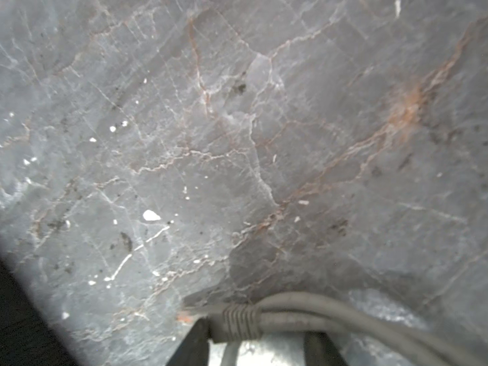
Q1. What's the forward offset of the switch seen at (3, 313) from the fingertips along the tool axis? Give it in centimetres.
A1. around 2.1 centimetres

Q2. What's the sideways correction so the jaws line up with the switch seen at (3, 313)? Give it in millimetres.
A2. 135 millimetres left

